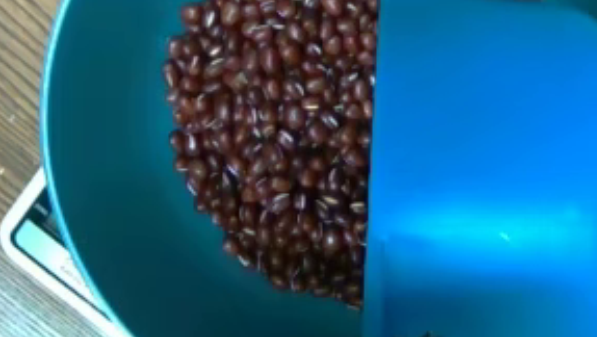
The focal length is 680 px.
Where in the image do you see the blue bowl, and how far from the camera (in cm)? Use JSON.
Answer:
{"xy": [140, 57], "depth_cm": 20.8}

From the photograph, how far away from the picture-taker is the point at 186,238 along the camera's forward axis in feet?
0.728

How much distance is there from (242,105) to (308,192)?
0.114ft

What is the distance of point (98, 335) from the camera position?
302 millimetres

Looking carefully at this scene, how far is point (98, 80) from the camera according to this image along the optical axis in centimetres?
19.2

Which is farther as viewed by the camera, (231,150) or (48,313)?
(48,313)

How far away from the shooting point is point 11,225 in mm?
280

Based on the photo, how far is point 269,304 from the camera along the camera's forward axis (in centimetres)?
22.4

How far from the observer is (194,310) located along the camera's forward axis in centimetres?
20.7

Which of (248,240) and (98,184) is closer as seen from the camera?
(98,184)

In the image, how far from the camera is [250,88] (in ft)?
0.698

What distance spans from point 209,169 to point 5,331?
0.468 ft

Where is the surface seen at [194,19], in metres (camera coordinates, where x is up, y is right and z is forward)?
(0.046, -0.032, 0.213)

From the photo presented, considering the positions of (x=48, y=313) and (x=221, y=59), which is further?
(x=48, y=313)

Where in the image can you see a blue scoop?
(514, 204)

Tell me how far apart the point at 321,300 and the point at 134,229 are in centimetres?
6.5

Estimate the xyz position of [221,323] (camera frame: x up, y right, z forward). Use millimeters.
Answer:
(-46, -22, 209)

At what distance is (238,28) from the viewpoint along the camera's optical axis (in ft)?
0.702
